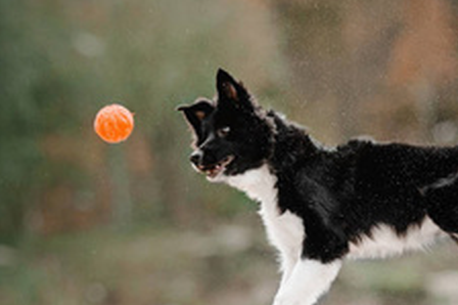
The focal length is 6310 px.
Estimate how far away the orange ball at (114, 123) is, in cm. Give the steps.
Edges: (93, 123), (134, 123)
Actual span ≈ 7.3 cm
Span in the image = 134 - 93 = 41 px
Distance = focal length · actual span / span in the image = 6310 · 7.3 / 41 = 1123.5 cm
